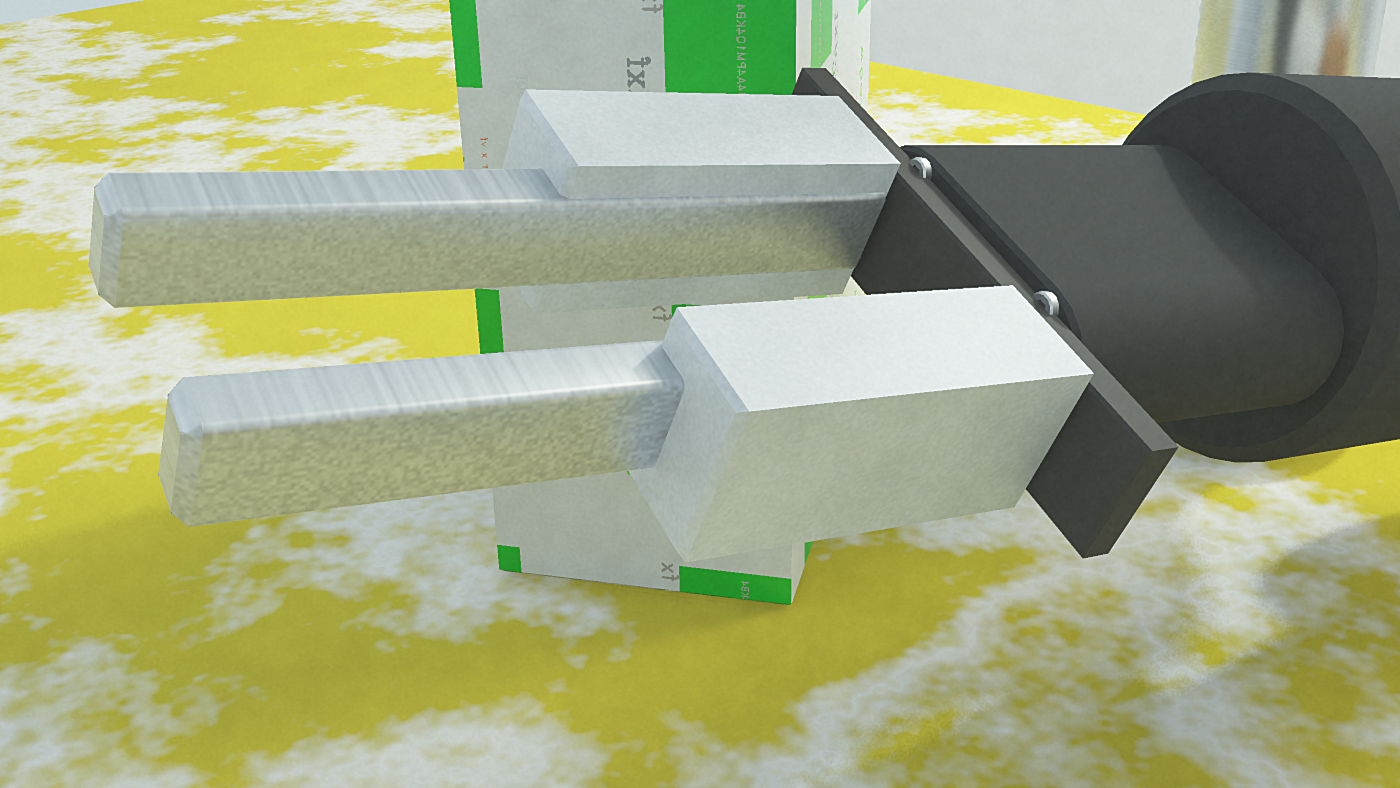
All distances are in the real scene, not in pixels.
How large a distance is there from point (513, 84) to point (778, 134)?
84 millimetres

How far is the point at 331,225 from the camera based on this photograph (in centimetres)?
19.3

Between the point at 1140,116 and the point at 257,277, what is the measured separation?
0.555 meters

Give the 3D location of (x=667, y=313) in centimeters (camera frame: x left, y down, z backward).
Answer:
(0.7, -1.6, -30.9)

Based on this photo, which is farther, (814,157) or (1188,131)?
(1188,131)

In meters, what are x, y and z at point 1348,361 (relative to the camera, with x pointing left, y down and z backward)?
(-0.105, -0.005, -0.249)

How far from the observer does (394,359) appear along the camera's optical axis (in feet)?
1.493

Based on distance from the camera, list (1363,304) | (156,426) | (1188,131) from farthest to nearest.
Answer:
(156,426) > (1188,131) > (1363,304)

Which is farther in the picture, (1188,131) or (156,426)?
(156,426)

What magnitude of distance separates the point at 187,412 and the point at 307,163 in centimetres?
50.0

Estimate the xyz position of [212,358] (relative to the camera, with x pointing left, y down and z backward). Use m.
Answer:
(0.145, -0.011, -0.458)

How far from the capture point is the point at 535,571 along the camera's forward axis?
13.58 inches

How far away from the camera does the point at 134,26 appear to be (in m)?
0.886

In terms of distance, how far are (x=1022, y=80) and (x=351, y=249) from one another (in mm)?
3042

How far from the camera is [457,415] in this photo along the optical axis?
0.171 m

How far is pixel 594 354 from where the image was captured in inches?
7.27

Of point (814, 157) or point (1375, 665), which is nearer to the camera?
point (814, 157)

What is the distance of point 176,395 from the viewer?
160 millimetres

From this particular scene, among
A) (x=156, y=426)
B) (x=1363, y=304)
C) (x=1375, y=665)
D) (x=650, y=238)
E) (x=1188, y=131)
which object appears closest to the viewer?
(x=650, y=238)

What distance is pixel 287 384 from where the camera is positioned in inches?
6.47

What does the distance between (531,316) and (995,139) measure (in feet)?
1.244

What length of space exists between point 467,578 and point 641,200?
15.4 cm

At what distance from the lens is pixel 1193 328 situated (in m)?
0.230
